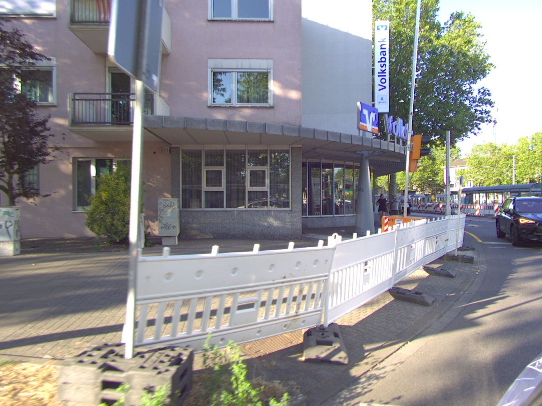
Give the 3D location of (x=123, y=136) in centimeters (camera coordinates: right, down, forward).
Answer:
(-463, -201, 1050)

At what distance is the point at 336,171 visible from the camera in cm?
1624

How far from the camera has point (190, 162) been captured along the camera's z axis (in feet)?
36.9

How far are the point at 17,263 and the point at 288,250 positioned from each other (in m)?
6.00

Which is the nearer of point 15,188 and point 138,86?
point 138,86

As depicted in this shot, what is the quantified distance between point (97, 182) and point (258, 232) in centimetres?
501

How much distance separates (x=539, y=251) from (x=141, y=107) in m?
11.6

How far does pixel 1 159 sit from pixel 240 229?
272 inches

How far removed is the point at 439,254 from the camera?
8620 mm

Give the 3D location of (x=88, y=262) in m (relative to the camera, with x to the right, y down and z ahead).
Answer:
(-3.85, 1.20, 7.06)

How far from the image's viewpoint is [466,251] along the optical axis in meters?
9.98

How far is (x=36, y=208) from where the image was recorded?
10.9 m

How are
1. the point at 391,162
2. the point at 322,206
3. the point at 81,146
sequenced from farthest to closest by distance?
the point at 391,162, the point at 322,206, the point at 81,146

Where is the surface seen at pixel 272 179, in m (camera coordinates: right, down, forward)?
(0.05, -0.76, 11.31)

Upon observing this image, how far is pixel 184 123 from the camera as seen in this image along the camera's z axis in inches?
332

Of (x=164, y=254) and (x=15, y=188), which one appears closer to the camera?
(x=164, y=254)

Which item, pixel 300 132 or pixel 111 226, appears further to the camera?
pixel 300 132

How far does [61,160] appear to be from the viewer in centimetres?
1093

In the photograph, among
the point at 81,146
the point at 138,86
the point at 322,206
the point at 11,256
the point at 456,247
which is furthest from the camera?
the point at 322,206

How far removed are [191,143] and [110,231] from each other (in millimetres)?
3890

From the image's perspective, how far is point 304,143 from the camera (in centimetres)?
1122

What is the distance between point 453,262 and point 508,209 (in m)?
6.01

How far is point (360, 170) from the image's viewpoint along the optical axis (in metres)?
13.4
